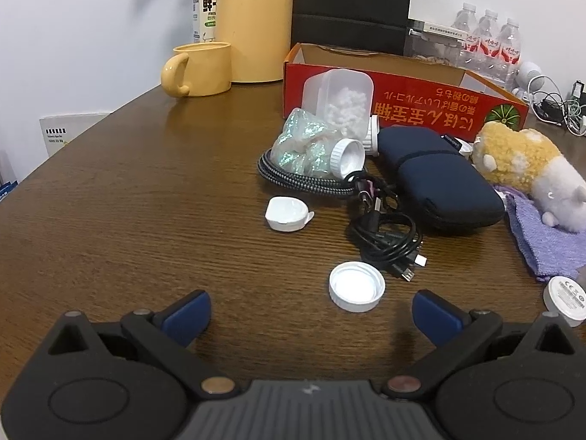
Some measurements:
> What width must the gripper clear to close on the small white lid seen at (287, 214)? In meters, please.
About 0.031 meters.
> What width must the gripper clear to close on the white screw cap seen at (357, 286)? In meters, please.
About 0.030 meters.
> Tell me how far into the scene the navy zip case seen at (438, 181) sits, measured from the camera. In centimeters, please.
It's 21.7 centimeters away.
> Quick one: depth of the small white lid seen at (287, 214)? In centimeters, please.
Roughly 20.5 centimeters.
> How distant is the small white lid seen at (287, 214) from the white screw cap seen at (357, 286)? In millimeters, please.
About 69 millimeters, straight-line.
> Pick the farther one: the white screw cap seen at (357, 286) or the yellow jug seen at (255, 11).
That's the yellow jug.
